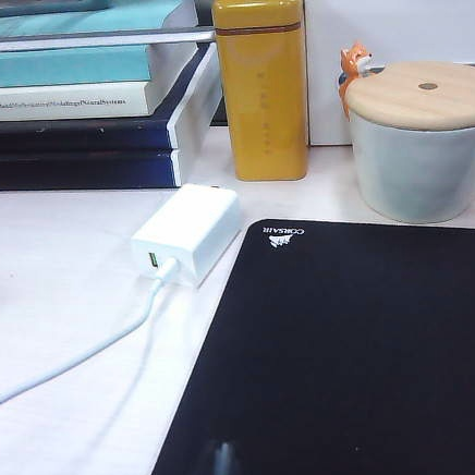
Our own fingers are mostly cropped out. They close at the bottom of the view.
[request] What lateral offset separates the lidded mug at [433, 141] from the gripper's fingertips? Roughly is fine. Don't use digits.
[reply] four inches to the right
[request] Along the approach axis only, how far from the fingertips to the yellow tin at [259, 88]? Roughly is fine. Don't use digits.
[reply] twelve inches
[request] Please say whether the charger at [187, 231] lies to the right of the robot's hand. Reply YES or NO.
[reply] NO
